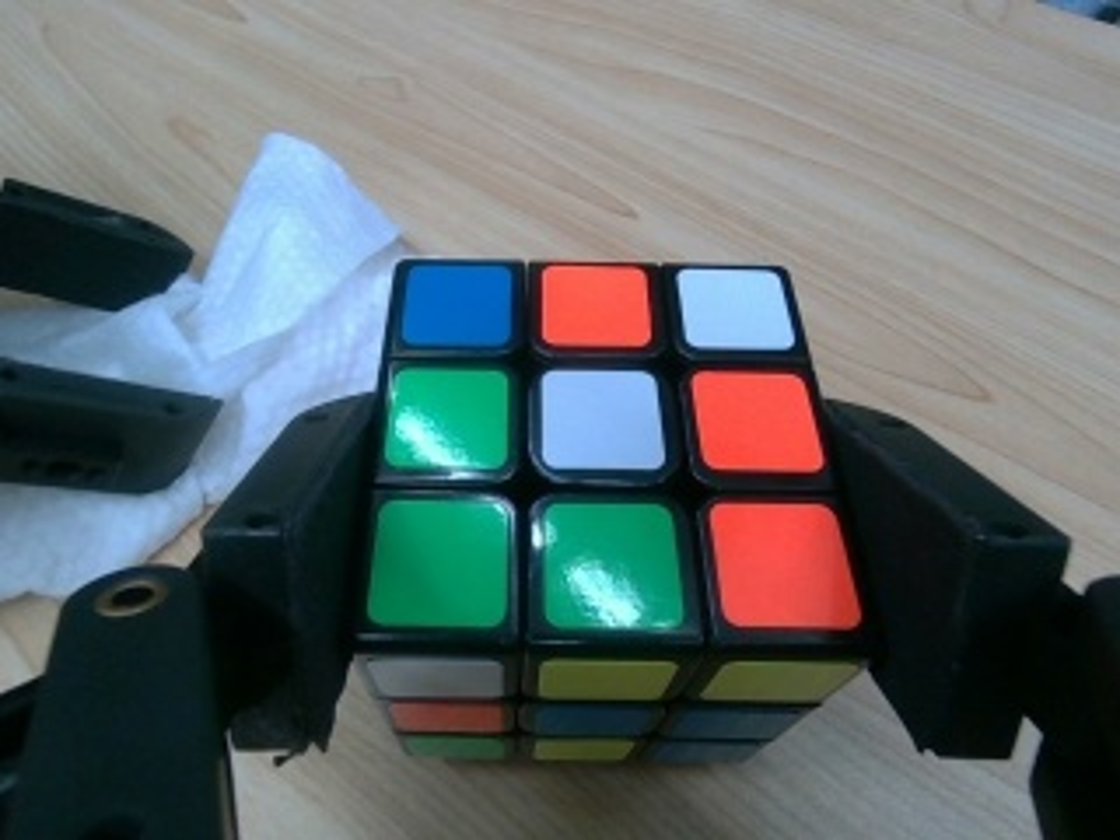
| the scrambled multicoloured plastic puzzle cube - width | 5 cm. |
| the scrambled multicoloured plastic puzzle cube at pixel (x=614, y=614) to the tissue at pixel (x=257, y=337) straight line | 12 cm. |
